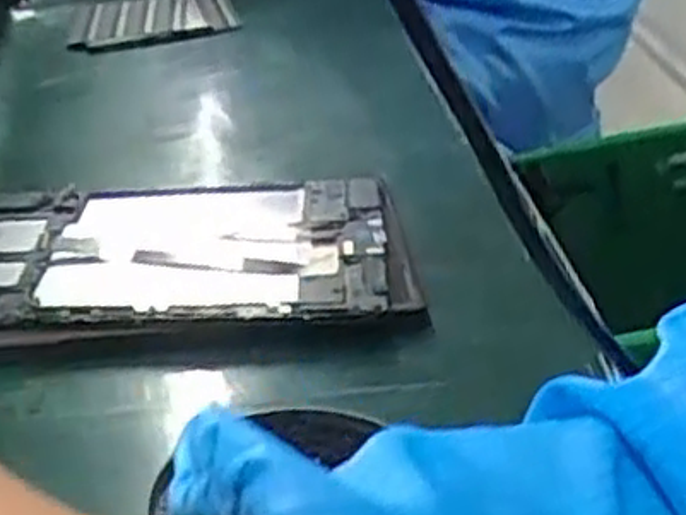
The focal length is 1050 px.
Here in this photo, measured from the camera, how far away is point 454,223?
64.0 cm

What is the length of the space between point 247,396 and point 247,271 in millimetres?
92

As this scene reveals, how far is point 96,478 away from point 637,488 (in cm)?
24.4

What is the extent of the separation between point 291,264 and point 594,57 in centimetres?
80.3

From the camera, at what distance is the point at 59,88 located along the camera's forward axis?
82.8 centimetres

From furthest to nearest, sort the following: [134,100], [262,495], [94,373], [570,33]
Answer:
[570,33], [134,100], [94,373], [262,495]

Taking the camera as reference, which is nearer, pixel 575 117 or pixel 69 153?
pixel 69 153

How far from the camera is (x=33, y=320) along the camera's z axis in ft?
1.682

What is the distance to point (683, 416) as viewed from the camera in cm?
29.0

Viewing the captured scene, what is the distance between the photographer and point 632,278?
103.8cm

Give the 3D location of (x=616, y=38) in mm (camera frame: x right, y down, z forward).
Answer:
(296, -236, 1259)

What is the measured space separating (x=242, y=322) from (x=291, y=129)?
24.7cm

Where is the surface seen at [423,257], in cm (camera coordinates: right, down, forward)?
(4.3, 0.1, 59.8)

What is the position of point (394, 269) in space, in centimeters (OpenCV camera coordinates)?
(2.5, 0.7, 54.5)

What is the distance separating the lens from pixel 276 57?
844mm

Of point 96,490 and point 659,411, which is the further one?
point 96,490

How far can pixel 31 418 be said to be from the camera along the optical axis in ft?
1.526

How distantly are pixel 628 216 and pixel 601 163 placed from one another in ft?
0.217

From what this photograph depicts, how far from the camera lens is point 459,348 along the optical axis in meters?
0.519

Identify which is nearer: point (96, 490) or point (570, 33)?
point (96, 490)

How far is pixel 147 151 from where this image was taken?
69.8 centimetres

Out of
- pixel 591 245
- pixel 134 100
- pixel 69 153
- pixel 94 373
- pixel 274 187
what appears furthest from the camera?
pixel 591 245

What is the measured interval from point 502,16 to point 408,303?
26.73 inches
